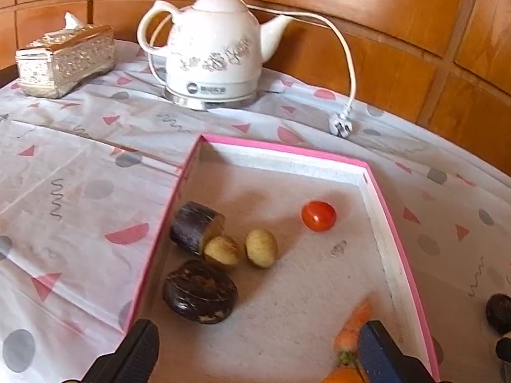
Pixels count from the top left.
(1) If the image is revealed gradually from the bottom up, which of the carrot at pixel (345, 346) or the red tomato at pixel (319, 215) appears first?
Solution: The carrot
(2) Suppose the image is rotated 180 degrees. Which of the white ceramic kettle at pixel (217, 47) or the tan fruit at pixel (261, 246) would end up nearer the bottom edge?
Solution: The white ceramic kettle
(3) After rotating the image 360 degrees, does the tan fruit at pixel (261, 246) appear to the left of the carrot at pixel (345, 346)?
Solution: Yes
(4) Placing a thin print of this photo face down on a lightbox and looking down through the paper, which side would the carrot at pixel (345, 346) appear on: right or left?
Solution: Left
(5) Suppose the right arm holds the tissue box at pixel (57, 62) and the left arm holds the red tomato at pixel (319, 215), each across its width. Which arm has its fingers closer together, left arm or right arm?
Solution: Left arm
